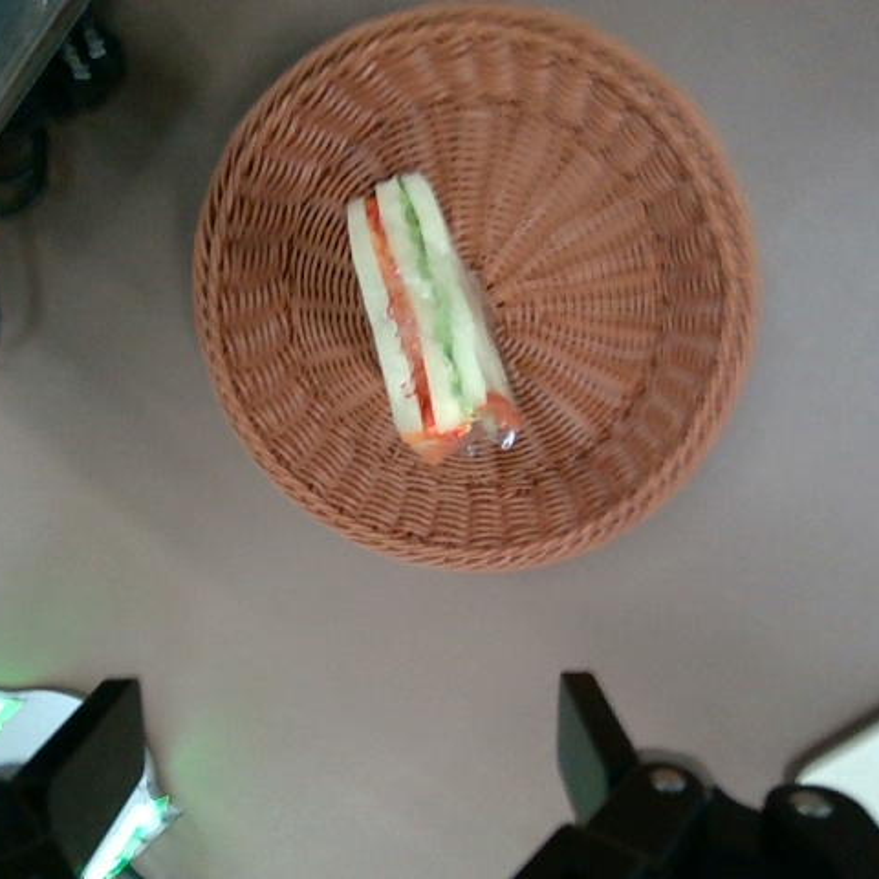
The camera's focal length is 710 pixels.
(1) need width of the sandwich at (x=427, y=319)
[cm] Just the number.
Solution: 5.7
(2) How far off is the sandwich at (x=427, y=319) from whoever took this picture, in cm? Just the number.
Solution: 34.3
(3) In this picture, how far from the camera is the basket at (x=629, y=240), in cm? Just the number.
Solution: 39.4
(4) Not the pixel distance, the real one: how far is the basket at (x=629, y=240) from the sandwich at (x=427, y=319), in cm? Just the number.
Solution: 13.3
